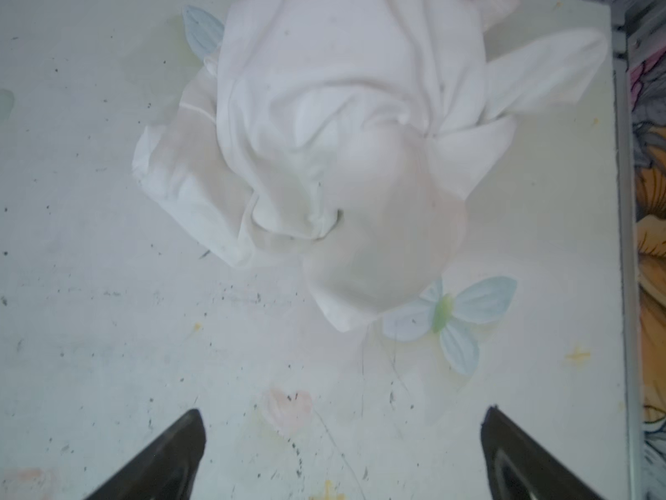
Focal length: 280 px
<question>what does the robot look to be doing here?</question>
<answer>It looks like it's about to pick up or fold the white garment on the table.</answer>
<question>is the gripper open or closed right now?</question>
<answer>wide open</answer>
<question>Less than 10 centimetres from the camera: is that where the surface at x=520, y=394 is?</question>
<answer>Nope.</answer>
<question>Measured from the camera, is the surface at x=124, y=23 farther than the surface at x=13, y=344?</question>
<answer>Yep.</answer>
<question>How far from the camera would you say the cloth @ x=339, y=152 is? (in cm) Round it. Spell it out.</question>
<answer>Fifteen centimetres.</answer>
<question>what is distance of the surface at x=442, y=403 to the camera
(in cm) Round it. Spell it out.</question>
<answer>Twenty-one centimetres.</answer>
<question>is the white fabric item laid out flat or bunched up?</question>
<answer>It's bunched up and wrinkled, not neatly folded.</answer>
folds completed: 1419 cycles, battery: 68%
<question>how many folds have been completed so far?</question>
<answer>1419 fold cycles have been completed.</answer>
